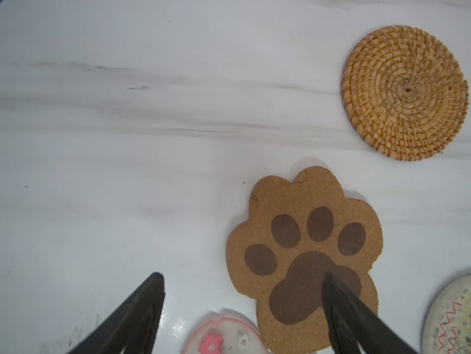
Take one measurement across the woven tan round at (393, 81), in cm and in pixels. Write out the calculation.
Physical span ≈ 10.6 cm
Opposite edges: (357, 45), (451, 139)
Apparent span = √((451 - 357)² + (139 - 45)²) = 133 px
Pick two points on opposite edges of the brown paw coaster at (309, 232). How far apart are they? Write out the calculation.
Physical span ≈ 11.6 cm
Opposite edges: (240, 292), (377, 217)
Apparent span = √((377 - 240)² + (292 - 217)²) = 156 px
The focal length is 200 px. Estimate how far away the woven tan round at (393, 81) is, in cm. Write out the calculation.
Depth = focal length · physical span / apparent span = 200 · 10.6 / 133 = 15.9 cm
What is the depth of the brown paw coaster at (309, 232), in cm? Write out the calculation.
Depth = focal length · physical span / apparent span = 200 · 11.6 / 156 = 14.9 cm
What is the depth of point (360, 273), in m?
0.147
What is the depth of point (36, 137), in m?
0.146
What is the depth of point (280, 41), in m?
0.165
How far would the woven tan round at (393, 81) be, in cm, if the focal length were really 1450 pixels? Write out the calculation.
Depth = focal length · physical span / apparent span = 1450 · 10.6 / 133 = 115.6 cm
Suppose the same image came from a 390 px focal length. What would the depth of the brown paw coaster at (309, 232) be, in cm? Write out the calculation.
Depth = focal length · physical span / apparent span = 390 · 11.6 / 156 = 29.0 cm
